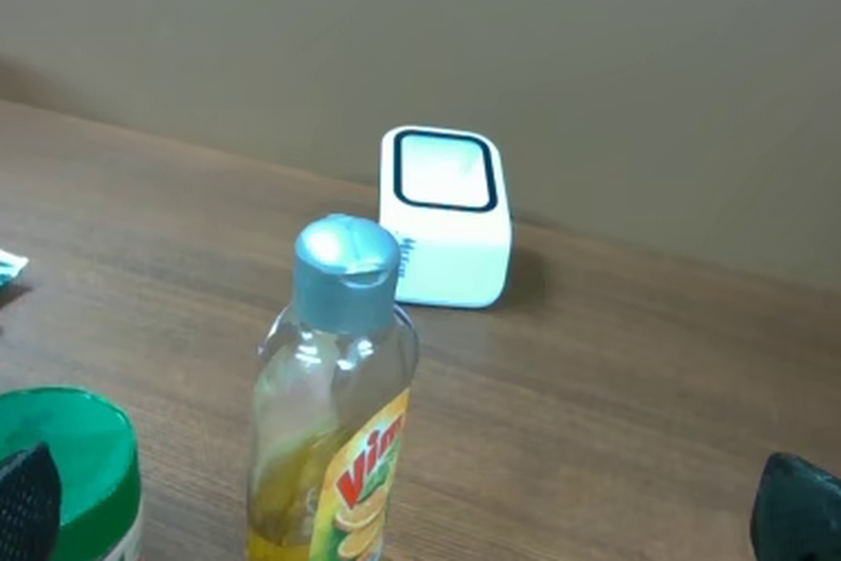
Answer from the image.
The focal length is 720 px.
[request] Checking alignment with the bottle at x=341, y=343: does the arm go left or right? Answer in a sentence.
[reply] Horizontally, the bottle at x=341, y=343 is offset from the gripper to the left.
[request] How far forward is the bottle at x=341, y=343, measured from the fingertips along where the gripper points? Round it. Answer in a sentence.
[reply] Along where the gripper points, the separation between its tips and the bottle at x=341, y=343 is 10 centimetres.
